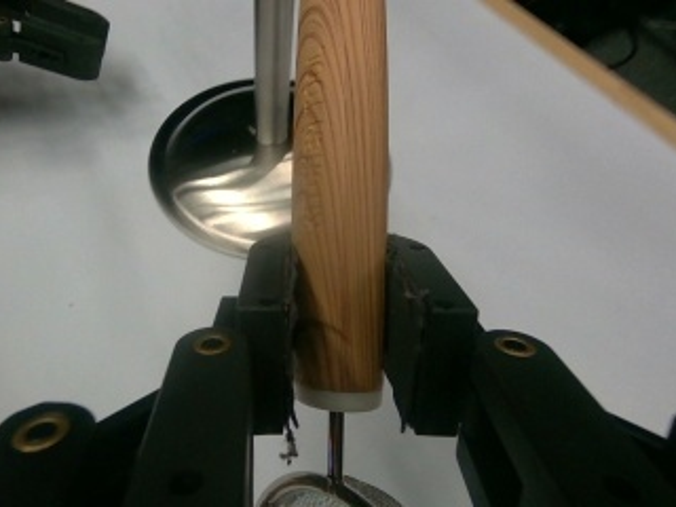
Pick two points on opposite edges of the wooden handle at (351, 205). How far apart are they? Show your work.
Actual size ≈ 1.9 cm
Endpoints: (294, 204), (385, 206)
Size in the image = √((385 - 294)² + (206 - 204)²) = 91 px
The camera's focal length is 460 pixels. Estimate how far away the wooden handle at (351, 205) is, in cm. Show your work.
Distance from the camera = focal length · actual size / size in the image = 460 · 1.9 / 91 = 9.6 cm
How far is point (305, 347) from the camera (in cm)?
9.6
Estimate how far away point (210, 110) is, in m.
0.295
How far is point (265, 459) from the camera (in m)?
0.195
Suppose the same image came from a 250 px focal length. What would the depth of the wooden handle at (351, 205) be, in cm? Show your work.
Distance from the camera = focal length · actual size / size in the image = 250 · 1.9 / 91 = 5.2 cm
